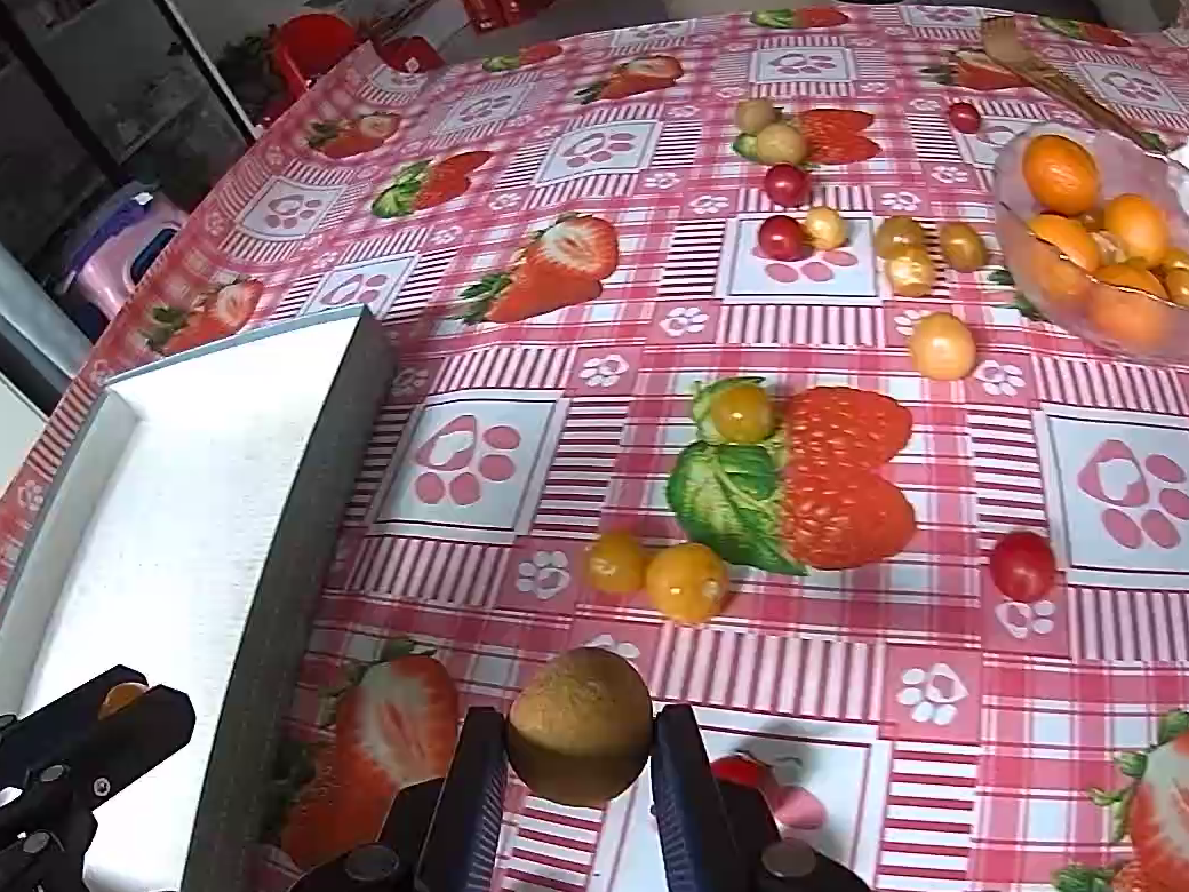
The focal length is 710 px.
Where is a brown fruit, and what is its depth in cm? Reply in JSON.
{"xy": [576, 739], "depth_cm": 11.3}
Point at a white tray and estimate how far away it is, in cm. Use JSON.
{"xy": [182, 538], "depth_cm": 30.5}
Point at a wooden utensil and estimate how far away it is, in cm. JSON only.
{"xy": [1002, 37], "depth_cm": 33.0}
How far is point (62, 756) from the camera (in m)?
0.13
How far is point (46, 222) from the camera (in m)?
1.22
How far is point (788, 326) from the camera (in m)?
0.26
